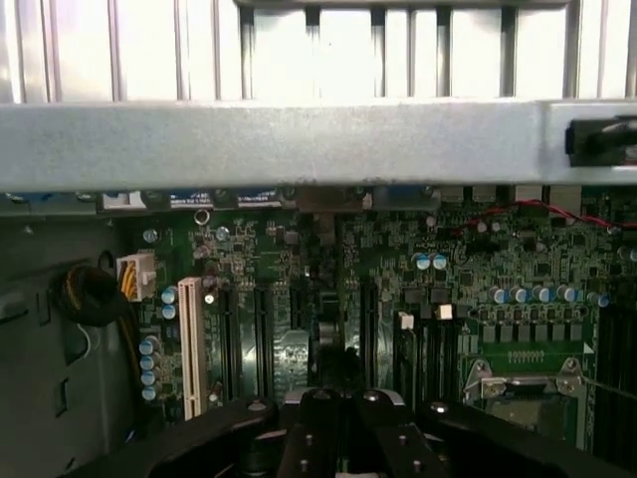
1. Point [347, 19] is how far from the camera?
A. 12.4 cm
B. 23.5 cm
B
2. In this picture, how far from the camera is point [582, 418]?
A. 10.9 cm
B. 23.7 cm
B
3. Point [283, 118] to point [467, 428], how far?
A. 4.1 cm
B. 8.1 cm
B
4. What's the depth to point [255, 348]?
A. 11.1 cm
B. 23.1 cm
B
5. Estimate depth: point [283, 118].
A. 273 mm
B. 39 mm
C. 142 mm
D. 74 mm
D
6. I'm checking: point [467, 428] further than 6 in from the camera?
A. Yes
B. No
B
